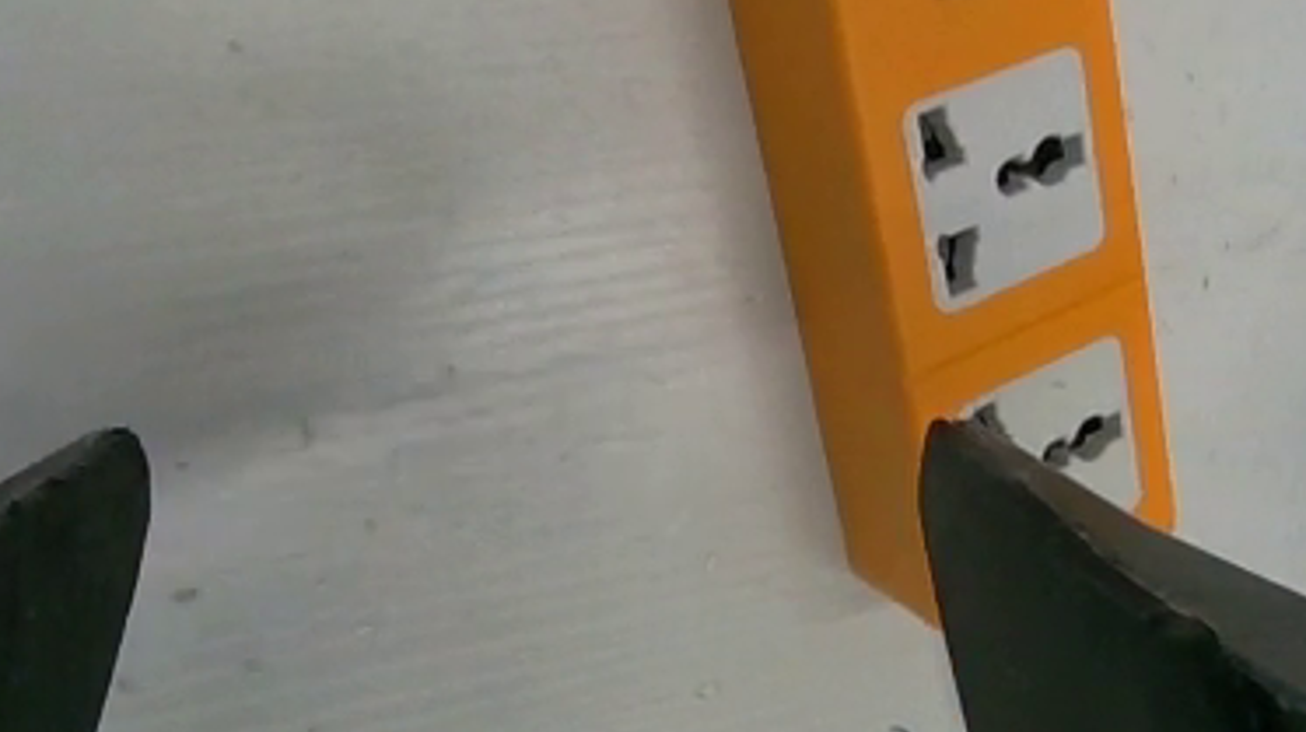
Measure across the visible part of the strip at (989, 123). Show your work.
Physical span ~ 5.7 cm
Edge pixels: (769, 171), (1126, 95)
Apparent span = sqrt((1126 - 769)**2 + (171 - 95)**2) = 365 px
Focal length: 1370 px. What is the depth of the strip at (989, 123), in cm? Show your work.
Distance from the camera = focal length * physical span / apparent span = 1370 * 5.7 / 365 = 21.4 cm
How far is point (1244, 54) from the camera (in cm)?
26.5
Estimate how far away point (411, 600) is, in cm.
21.4
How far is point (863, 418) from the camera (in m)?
0.224
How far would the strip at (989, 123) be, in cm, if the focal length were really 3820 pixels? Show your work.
Distance from the camera = focal length * physical span / apparent span = 3820 * 5.7 / 365 = 59.7 cm
